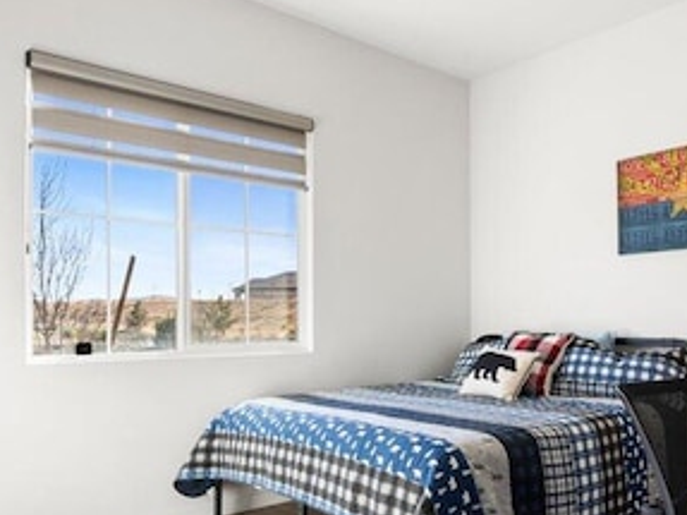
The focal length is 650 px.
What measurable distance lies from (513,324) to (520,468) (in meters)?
2.20

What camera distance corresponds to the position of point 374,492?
7.83 ft

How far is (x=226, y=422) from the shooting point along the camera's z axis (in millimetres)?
3476

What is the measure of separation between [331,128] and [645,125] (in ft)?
6.32

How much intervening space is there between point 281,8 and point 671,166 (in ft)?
8.01

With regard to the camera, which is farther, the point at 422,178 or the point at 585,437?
the point at 422,178

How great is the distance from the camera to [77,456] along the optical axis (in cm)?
337

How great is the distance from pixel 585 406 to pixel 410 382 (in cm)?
156

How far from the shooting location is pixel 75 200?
361 centimetres

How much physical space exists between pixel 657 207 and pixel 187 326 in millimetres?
2729

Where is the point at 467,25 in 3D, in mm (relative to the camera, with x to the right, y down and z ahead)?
(800, -1420, 4099)

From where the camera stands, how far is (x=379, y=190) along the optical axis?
4.46 meters

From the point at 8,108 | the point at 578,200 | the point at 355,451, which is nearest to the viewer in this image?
the point at 355,451

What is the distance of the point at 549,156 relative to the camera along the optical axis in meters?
4.29

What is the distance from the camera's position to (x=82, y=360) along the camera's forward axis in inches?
136

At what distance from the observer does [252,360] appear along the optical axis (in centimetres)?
389

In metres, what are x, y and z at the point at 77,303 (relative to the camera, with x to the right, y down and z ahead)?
(-1.24, 0.25, 3.57)

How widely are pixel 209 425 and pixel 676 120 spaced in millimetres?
3102

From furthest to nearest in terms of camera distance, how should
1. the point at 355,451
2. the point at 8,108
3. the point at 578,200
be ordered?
the point at 578,200, the point at 8,108, the point at 355,451

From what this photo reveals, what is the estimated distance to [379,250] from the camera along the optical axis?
14.5 ft

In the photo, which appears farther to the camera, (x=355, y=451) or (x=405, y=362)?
(x=405, y=362)

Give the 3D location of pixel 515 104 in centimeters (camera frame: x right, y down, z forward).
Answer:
(124, -108, 458)
